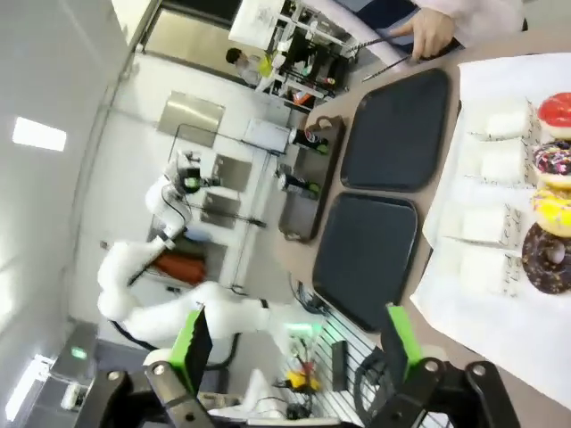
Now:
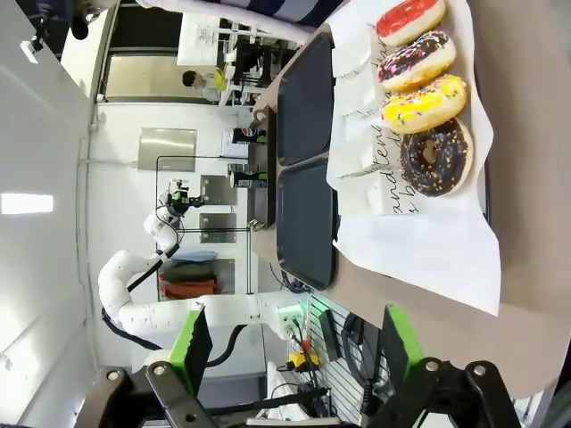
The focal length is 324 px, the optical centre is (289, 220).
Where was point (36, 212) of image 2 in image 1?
[46, 148]
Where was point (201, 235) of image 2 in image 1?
[201, 213]
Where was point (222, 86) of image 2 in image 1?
[266, 72]
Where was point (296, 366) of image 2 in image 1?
[294, 386]
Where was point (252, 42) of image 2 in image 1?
[307, 37]
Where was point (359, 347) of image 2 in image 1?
[374, 387]
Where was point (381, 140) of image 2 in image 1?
[508, 220]
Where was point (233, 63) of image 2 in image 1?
[284, 53]
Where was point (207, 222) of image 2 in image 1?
[211, 202]
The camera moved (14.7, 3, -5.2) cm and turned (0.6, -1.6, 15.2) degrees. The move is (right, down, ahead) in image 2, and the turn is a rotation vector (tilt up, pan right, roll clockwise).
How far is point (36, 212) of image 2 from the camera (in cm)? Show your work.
Match in image 1: (46, 148)
Lens distortion: too large to triangulate
Estimated depth ~ 205.8 cm
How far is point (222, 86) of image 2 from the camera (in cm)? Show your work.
Match in image 1: (266, 72)
Lens distortion: too large to triangulate
Estimated depth ~ 284.2 cm
